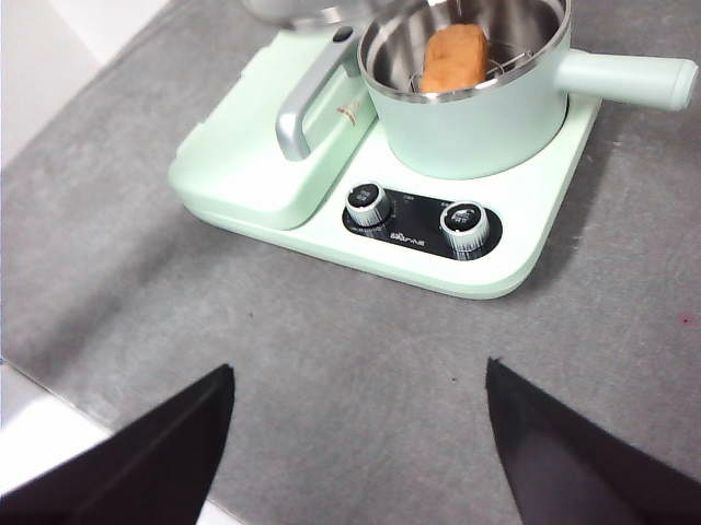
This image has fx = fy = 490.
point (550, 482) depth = 89 mm
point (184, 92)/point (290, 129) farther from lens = point (184, 92)
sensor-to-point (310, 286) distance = 458 mm
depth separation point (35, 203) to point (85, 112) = 109 mm
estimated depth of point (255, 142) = 457 mm
